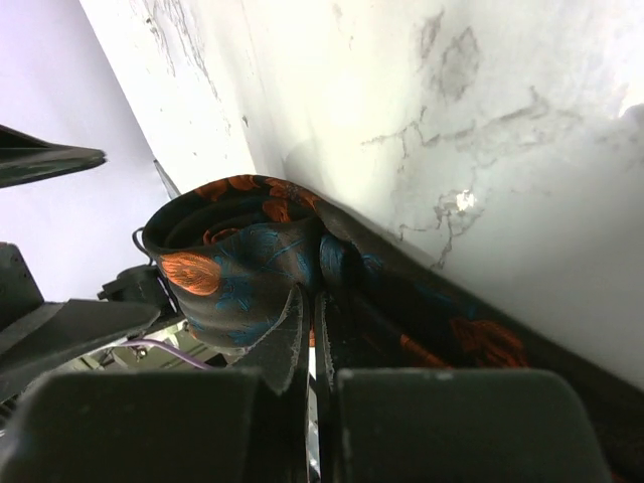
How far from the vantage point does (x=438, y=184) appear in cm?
8.0

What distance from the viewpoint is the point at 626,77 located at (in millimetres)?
44

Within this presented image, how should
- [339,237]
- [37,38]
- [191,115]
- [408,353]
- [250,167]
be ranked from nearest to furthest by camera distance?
[408,353] < [339,237] < [250,167] < [191,115] < [37,38]

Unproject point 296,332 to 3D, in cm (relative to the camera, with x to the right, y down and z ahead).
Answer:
(-0.6, 2.3, 9.8)

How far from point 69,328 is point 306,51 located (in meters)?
0.179

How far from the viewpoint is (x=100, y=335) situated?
187 millimetres

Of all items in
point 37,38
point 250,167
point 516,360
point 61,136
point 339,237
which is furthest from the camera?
point 61,136

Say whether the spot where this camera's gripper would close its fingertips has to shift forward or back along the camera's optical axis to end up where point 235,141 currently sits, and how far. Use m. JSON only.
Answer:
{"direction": "forward", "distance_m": 0.045}

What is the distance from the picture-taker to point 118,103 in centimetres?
67.8

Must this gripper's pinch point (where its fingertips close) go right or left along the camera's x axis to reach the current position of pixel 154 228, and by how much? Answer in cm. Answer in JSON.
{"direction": "left", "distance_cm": 6.4}

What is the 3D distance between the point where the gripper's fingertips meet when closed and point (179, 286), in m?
0.052

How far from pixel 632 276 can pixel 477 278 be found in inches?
1.21

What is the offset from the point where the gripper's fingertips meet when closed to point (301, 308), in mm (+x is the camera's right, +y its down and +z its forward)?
(-4, -1, -31)

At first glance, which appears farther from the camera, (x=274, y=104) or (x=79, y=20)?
(x=79, y=20)

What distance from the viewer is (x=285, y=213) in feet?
0.495

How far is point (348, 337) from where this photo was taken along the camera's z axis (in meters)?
0.095

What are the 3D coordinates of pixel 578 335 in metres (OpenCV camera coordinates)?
(0.044, 0.016, 0.067)

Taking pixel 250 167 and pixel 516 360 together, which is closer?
pixel 516 360

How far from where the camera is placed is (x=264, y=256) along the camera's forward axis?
139mm

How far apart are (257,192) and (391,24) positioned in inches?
3.98

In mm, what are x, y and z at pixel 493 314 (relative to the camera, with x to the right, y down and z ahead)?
(37, 15, 84)

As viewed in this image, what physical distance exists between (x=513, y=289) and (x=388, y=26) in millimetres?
54

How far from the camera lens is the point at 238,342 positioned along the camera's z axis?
0.158 metres

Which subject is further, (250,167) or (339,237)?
(250,167)

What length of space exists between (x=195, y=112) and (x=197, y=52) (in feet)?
0.212

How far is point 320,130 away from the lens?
112 mm

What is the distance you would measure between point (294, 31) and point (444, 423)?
0.319ft
